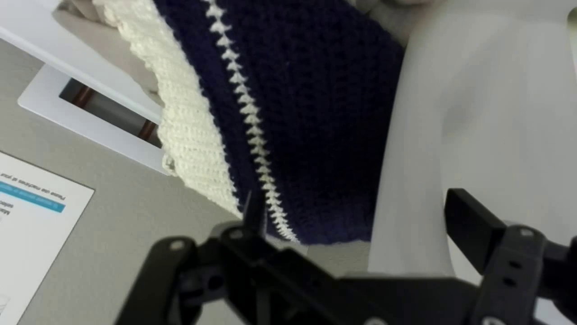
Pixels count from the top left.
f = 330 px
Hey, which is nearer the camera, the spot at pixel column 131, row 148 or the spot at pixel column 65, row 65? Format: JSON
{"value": "spot at pixel column 65, row 65"}
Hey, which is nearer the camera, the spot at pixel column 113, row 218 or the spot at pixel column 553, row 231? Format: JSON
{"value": "spot at pixel column 553, row 231"}
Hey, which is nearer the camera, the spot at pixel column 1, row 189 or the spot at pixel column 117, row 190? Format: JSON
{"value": "spot at pixel column 1, row 189"}
